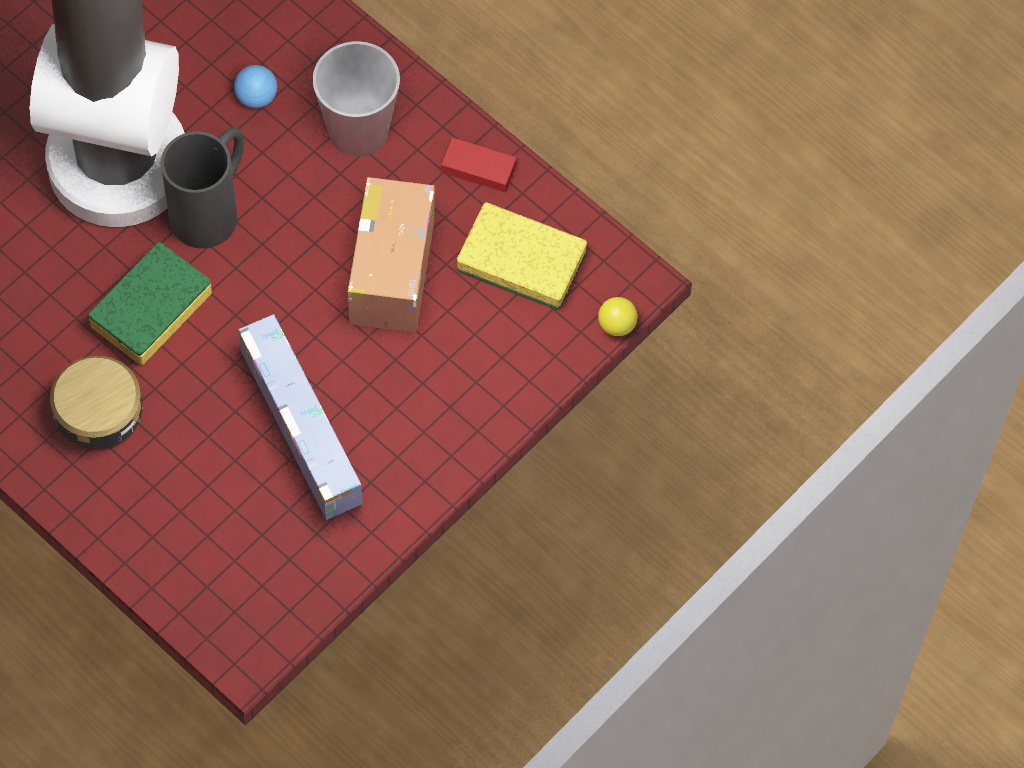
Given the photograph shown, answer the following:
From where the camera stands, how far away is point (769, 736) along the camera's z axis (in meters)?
3.12

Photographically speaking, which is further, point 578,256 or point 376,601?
point 376,601

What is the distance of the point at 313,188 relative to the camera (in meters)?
3.27

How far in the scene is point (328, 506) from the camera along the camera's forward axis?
10.149 ft

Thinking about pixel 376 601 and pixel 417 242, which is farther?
pixel 376 601

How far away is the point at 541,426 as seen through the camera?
316.6cm

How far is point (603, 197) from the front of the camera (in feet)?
13.33

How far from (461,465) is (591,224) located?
28.8 cm

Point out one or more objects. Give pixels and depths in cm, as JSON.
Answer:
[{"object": "box", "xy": [391, 254], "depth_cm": 316.0}, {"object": "can", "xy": [96, 402], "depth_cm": 312.8}]

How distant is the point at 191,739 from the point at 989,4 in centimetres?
137.5

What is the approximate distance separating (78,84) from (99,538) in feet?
1.39

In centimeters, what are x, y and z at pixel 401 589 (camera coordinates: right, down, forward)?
(-12.7, 23.7, 383.9)

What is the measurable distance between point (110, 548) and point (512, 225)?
501mm

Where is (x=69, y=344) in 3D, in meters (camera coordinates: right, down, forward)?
(-0.425, -0.038, 3.192)

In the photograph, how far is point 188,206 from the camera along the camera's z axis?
316.3 cm

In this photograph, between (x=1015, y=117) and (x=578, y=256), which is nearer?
(x=578, y=256)

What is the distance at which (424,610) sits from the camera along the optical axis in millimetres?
3829

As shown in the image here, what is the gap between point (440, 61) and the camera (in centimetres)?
414.0
